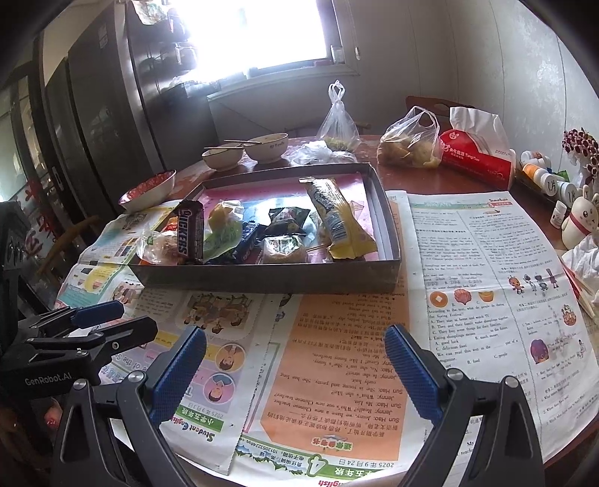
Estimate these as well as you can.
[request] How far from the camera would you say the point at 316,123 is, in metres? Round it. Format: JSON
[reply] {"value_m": 1.16}
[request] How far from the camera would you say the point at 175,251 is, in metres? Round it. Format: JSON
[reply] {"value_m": 0.24}
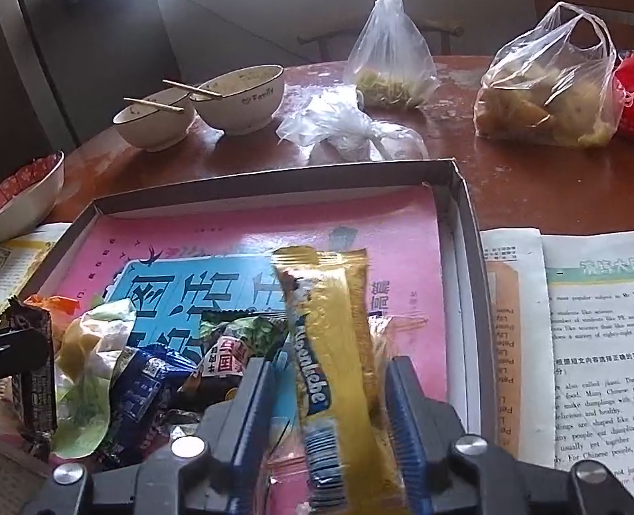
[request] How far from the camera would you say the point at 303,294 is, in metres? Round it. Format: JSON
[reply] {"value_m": 0.14}
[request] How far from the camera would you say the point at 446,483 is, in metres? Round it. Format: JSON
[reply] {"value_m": 0.07}
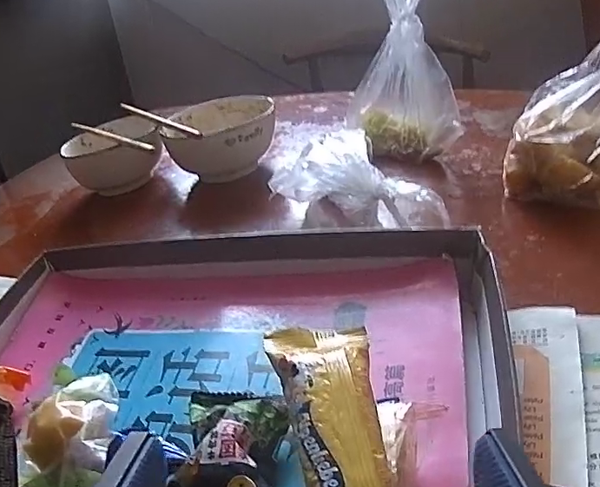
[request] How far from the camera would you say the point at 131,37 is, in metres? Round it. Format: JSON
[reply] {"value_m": 1.32}
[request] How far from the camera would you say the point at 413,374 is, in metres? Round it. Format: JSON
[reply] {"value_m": 0.24}
